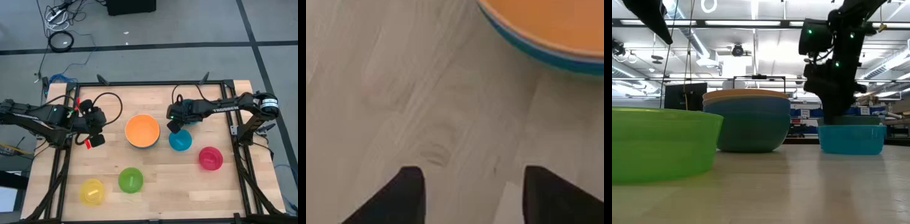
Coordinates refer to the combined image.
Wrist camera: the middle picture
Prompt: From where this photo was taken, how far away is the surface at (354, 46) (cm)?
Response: About 38.2 cm

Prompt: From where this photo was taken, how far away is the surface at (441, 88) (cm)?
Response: About 35.6 cm

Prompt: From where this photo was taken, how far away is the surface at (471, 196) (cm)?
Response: About 33.4 cm

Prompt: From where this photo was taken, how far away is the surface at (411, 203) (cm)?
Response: About 8.6 cm

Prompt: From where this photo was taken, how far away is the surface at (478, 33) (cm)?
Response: About 35.9 cm

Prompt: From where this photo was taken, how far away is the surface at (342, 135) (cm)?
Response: About 36.8 cm

